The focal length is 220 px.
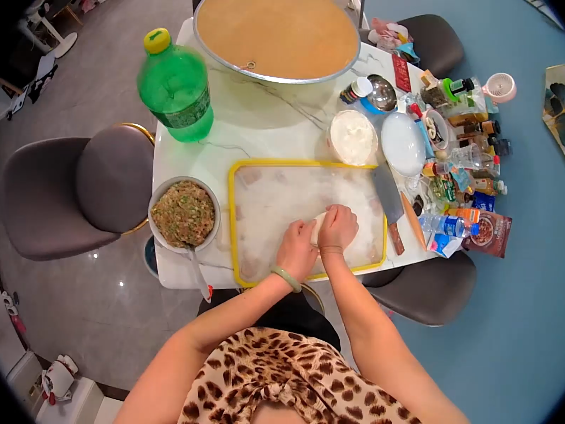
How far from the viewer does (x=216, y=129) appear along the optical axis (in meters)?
0.462

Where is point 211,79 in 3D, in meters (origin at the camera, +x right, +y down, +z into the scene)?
(-0.177, -0.325, 0.439)

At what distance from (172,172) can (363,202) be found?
1.621 ft

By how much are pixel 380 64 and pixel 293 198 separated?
1.888 ft

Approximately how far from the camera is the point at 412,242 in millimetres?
630

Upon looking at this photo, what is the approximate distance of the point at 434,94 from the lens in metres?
0.598

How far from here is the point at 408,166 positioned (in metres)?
0.594

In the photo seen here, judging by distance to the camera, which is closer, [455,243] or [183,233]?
[183,233]

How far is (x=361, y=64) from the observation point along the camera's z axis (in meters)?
0.558

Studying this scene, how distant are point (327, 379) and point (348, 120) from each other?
0.515m

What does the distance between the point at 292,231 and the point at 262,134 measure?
0.235m

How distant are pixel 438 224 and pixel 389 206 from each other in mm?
189

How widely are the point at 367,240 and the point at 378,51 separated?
0.670 meters

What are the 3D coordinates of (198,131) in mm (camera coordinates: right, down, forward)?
(-165, -158, 384)

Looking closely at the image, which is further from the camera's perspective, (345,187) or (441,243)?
(441,243)

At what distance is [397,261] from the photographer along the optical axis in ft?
2.089

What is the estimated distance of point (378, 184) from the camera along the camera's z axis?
1.857 feet

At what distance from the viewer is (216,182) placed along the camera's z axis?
0.468 meters

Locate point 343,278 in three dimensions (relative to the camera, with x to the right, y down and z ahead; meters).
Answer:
(0.119, 0.130, 0.401)

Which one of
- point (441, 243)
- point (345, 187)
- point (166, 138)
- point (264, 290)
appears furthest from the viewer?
point (441, 243)

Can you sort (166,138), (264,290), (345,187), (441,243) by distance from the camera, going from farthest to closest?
(441,243) → (345,187) → (166,138) → (264,290)

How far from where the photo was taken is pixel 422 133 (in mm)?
579

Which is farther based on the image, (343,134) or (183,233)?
(343,134)
